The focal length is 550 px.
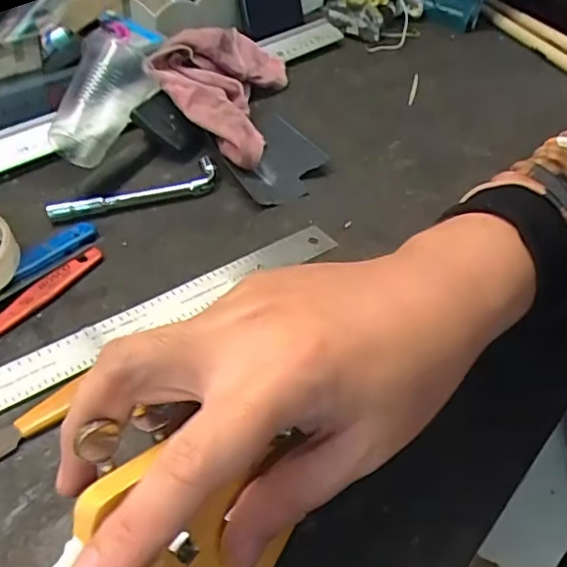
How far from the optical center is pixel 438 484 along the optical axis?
10.84 inches

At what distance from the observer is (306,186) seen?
1.469ft

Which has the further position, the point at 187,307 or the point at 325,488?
the point at 187,307

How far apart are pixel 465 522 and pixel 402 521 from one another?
0.030 m

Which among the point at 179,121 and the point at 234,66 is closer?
the point at 179,121

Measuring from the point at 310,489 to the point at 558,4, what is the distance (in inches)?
31.98

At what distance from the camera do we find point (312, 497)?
211mm

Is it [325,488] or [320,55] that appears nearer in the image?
[325,488]

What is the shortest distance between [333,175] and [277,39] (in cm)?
23.6

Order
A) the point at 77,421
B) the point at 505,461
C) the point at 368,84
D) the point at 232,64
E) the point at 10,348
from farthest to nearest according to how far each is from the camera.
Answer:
1. the point at 368,84
2. the point at 232,64
3. the point at 10,348
4. the point at 505,461
5. the point at 77,421

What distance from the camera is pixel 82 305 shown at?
0.349 meters

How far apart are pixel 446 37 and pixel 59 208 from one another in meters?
0.541

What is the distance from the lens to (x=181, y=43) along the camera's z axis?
49.4 cm

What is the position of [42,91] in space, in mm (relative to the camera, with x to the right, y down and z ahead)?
(-206, -164, 474)

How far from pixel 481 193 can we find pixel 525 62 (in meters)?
0.460

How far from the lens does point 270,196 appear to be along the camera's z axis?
43.4 cm

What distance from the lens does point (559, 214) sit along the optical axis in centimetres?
27.9

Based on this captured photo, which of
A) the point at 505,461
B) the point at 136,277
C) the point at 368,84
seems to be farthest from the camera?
the point at 368,84

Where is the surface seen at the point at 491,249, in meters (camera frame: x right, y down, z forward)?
(0.095, -0.015, 0.252)

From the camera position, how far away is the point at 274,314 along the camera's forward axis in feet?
0.675

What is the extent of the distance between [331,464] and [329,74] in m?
0.477

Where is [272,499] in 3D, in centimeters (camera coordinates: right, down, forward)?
(-0.4, 8.2, 21.0)

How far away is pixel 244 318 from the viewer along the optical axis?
20.8 cm
